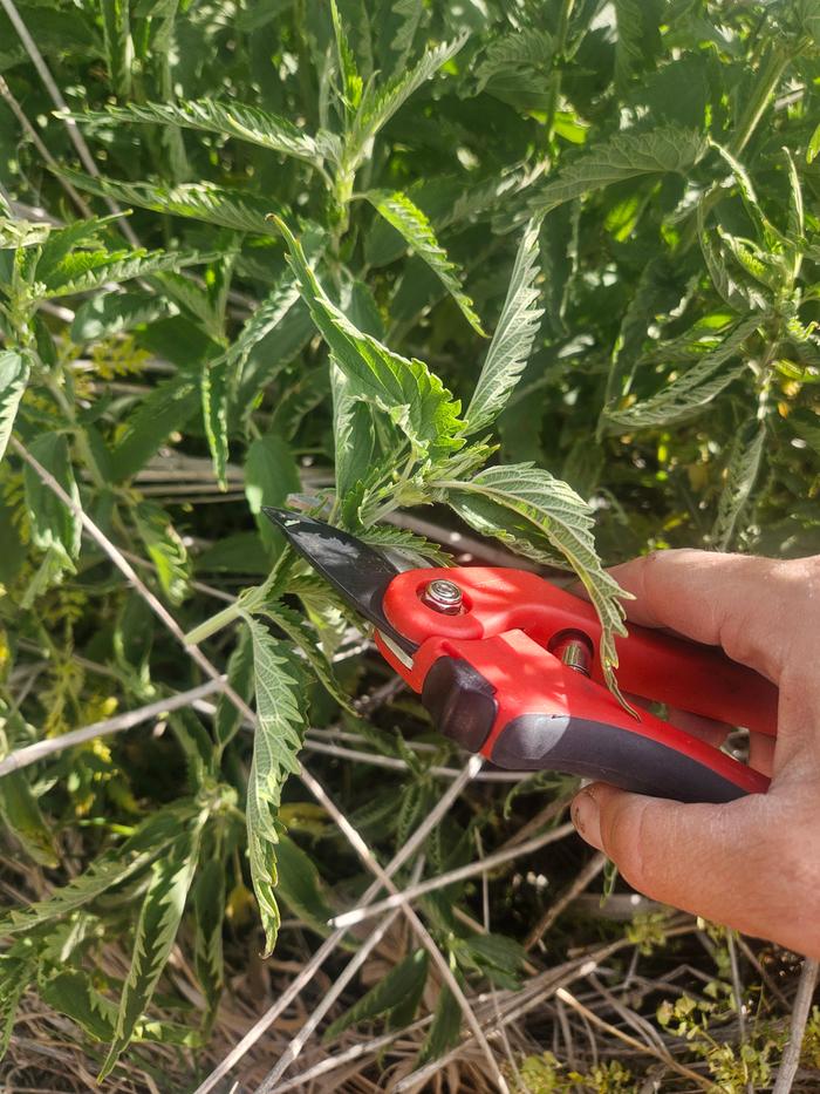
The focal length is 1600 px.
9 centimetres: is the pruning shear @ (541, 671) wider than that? nope
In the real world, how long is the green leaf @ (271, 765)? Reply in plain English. Around 7.9 centimetres, longest side.
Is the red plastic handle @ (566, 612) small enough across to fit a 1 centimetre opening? nope
